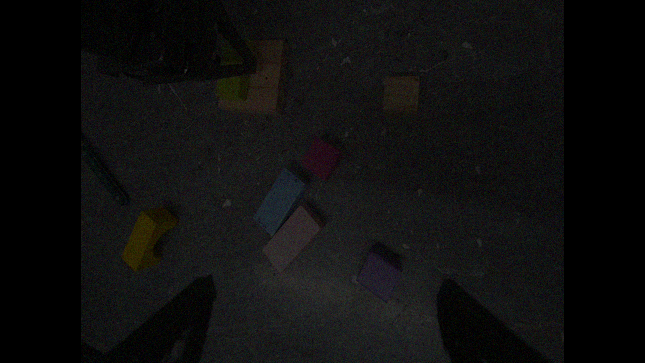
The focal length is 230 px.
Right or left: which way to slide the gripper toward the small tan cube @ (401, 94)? Right.
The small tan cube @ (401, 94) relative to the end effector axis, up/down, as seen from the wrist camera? 42 mm up.
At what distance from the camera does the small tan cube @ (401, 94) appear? 207 mm.
